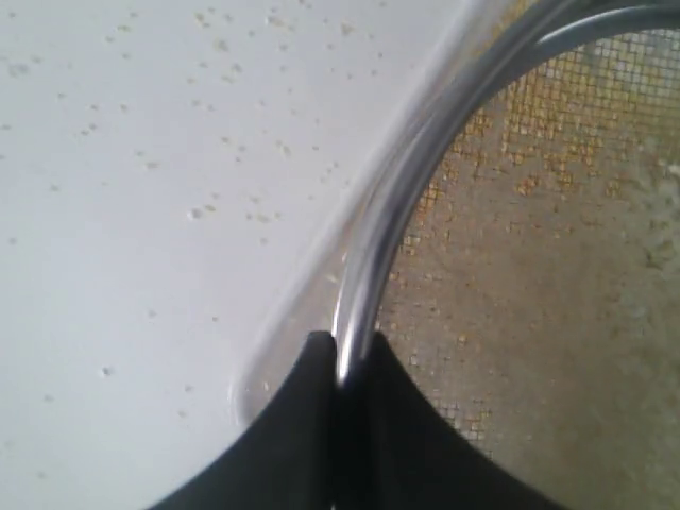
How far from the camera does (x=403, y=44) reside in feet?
0.681

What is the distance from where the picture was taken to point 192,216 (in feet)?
0.652

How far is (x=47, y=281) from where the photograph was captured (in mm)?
192

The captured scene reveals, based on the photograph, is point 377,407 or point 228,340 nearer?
point 377,407

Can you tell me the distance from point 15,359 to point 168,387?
0.055 metres

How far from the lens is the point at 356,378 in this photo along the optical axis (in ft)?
0.318

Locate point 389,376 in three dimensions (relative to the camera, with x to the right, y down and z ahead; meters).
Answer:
(0.009, 0.026, 0.093)

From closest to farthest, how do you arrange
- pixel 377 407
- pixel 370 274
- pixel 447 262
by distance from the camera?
pixel 377 407 < pixel 370 274 < pixel 447 262

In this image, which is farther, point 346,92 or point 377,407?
point 346,92

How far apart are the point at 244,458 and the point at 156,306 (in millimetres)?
139

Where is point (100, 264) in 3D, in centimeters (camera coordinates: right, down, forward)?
(-8.8, 1.2, 19.5)

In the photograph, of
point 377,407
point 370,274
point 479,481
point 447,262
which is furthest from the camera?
point 447,262

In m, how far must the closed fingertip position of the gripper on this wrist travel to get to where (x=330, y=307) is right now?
0.085

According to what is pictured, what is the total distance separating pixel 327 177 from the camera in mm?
204

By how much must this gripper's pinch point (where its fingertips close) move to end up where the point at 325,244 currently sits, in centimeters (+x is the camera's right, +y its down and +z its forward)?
(-0.7, -2.7, 8.3)

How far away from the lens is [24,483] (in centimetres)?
19.3

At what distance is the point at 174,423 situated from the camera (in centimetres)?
20.0

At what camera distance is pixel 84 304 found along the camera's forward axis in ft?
0.637

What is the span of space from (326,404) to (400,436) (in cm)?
1.5

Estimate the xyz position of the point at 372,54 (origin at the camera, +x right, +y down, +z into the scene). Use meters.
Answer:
(0.013, -0.070, 0.207)

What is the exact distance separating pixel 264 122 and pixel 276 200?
0.030m

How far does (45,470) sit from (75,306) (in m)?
0.061

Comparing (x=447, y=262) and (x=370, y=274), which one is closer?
(x=370, y=274)

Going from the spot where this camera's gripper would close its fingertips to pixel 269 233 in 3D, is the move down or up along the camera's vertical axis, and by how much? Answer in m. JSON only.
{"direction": "up", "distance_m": 0.031}

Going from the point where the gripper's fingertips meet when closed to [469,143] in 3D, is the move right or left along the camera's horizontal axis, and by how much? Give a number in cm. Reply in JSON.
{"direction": "right", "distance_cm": 4.5}

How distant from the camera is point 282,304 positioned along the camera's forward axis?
201mm

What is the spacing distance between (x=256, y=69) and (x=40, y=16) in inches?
3.06
